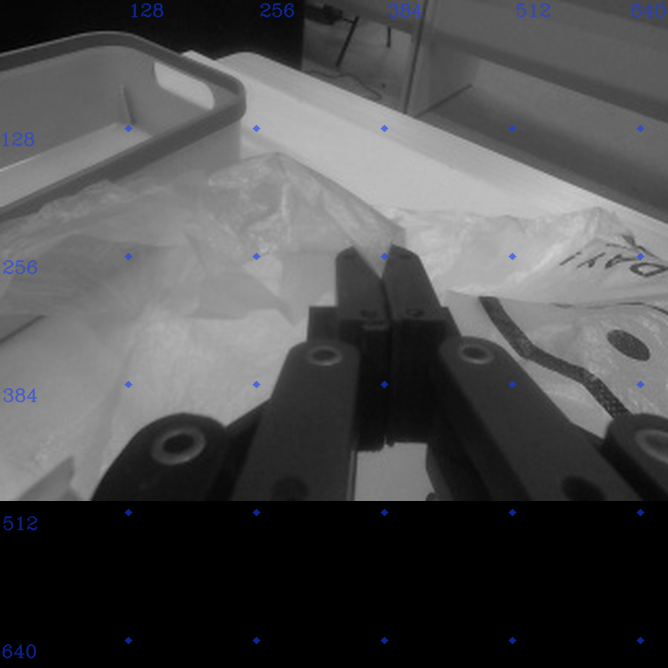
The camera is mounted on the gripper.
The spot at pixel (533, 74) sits 1500 millimetres from the camera.
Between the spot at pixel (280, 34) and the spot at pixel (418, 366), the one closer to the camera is the spot at pixel (418, 366).
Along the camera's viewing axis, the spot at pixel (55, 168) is 406 millimetres out.
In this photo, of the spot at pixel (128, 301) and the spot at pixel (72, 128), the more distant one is the spot at pixel (72, 128).
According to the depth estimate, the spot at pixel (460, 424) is 62 millimetres from the camera.
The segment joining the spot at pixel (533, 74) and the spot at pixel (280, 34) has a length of 837 millimetres.
